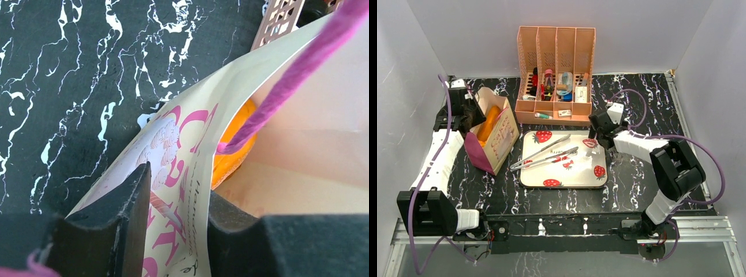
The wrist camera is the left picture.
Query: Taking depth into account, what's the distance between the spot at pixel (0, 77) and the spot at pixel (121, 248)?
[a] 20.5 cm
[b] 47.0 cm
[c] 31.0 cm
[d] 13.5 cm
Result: c
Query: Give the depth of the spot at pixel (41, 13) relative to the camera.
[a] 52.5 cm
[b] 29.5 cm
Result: b
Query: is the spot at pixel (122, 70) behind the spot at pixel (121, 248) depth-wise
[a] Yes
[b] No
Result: a
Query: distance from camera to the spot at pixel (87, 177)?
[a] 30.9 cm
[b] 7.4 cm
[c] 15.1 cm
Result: a
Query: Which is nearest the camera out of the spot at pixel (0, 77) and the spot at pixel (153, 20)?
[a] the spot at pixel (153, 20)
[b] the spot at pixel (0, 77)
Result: b
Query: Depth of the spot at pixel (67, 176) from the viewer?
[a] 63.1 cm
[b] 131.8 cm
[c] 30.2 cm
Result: c
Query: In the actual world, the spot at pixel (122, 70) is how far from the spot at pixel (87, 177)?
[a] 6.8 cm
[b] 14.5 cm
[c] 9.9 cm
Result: b
